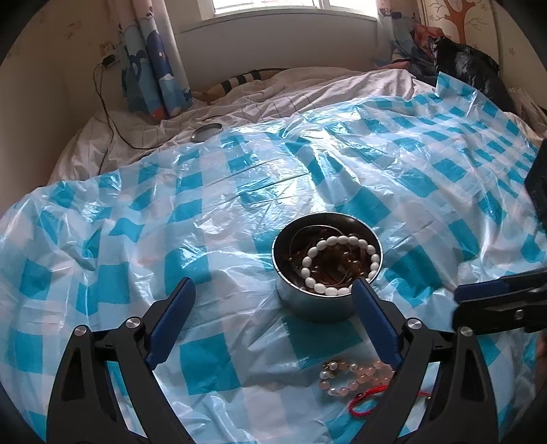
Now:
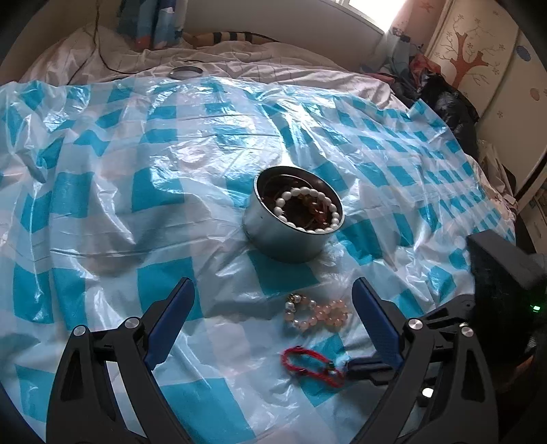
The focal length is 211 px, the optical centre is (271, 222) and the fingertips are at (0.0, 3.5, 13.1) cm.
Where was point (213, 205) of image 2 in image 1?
[240, 276]
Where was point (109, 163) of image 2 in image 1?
[143, 249]
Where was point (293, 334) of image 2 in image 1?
[331, 400]
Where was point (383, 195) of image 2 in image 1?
[434, 205]
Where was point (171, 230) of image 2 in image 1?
[204, 308]
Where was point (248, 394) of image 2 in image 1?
out of view
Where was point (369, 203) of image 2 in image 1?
[417, 224]
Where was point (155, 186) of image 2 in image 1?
[183, 268]
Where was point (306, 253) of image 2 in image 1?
[345, 312]
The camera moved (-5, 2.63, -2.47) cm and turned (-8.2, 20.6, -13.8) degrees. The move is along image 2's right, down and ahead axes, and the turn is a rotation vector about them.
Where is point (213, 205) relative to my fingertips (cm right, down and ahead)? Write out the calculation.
Same point in image 1: (240, 276)
Lens distortion: small
Corrected for the turn = (240, 276) rotated by (8.2, -20.6, 13.8) degrees = (146, 230)
Shift in x = 146 - 213 = -67 px
Pixels from centre = 146 - 271 = -125 px
Depth = (focal length * move right - pixels from centre * move ahead) / shift = (211 * (-5) - (-125) * (-2.47)) / (-67) = (-1055 - 308.75) / (-67) = -1363.75 / (-67) = 20.4 cm
Right of the camera ≈ -5.8 cm
Down from the camera ≈ -1.7 cm
From the fingertips = (right, down, depth) - fingertips = (-5.8, -1.7, 20.4) - (0.0, 3.5, 13.1) = (-5.8, -5.2, 7.3) cm
Between the fingers? no
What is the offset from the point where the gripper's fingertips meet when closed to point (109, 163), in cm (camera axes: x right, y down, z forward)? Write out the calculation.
Same point in image 1: (143, 249)
Lens distortion: too large to triangulate
Depth ≈ 19.4 cm
Right of the camera ≈ -19.9 cm
Down from the camera ≈ -7.2 cm
From the fingertips = (right, down, depth) - fingertips = (-19.9, -7.2, 19.4) - (0.0, 3.5, 13.1) = (-19.9, -10.7, 6.3) cm
Between the fingers? no
